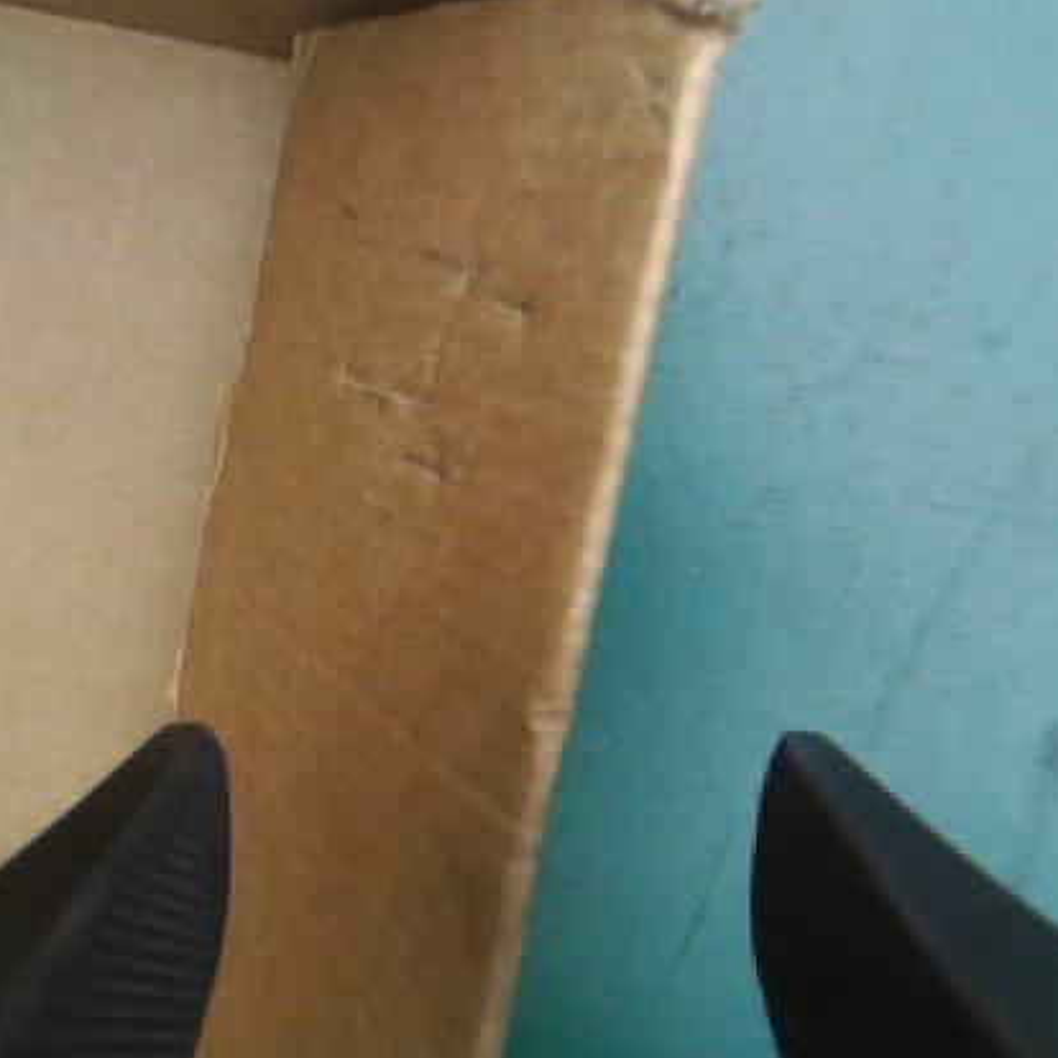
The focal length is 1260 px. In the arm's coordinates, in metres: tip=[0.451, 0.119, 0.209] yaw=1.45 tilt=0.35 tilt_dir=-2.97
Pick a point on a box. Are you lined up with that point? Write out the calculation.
Box: pixel (75, 241)
Going straight down, the gripper lands at: (498, 798)
Gap right in the image ≈ -0.092 m
Gap up in the image ≈ 0.074 m
Image right, in the arm's axes = (cos(yaw), sin(yaw)) = (cos(1.45), sin(1.45)) = (0.121, 0.993)
Image up, in the arm's axes = (-sin(yaw), cos(yaw)) = (-0.993, 0.121)
Move = gap right · image right + gap up · image up = -0.092 · (0.121, 0.993) + 0.074 · (-0.993, 0.121) = (-0.085, -0.082) m
New position = tip + move = (0.451, 0.119) + (-0.085, -0.082) = (0.366, 0.037) m
Distance to move = √((-0.085)² + (-0.082)²) = 0.118 m
Lined up (within 0.02 m)? 0.118 ≥ 0.02, so no
